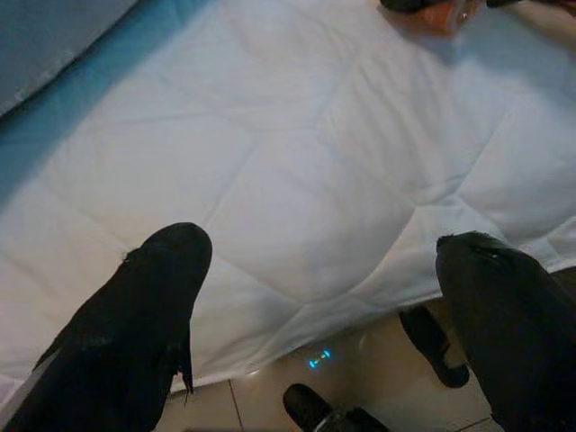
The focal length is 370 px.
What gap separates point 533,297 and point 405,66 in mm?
246

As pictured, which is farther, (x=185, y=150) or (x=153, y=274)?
(x=185, y=150)

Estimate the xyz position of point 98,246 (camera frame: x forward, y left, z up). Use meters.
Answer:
(0.235, 0.124, -0.017)

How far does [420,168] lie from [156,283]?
0.747 ft

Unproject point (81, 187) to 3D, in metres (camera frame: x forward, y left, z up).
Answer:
(0.244, 0.140, 0.021)

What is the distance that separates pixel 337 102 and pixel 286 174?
0.07 m

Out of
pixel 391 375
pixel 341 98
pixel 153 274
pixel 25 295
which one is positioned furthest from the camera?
pixel 391 375

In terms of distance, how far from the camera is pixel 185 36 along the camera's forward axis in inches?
11.13

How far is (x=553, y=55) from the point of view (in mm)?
279

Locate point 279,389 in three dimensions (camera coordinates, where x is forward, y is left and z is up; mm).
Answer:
(774, 26, -358)

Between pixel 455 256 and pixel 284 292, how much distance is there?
0.567 feet

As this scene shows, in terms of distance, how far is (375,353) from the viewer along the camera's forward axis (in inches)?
32.10

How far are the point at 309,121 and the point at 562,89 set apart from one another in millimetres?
192

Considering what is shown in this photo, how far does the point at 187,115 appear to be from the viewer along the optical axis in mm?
261

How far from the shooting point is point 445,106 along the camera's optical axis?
0.27 metres

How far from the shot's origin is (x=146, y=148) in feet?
0.83

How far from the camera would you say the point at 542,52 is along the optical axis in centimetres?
28.0

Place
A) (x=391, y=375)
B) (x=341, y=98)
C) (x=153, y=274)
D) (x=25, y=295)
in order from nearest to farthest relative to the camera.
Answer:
(x=153, y=274) → (x=25, y=295) → (x=341, y=98) → (x=391, y=375)

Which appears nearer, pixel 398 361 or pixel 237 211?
pixel 237 211

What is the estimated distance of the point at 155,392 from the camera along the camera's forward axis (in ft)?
0.23

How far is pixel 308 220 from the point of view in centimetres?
24.8

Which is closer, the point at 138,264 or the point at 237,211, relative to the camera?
the point at 138,264

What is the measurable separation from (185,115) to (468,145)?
20.4 centimetres
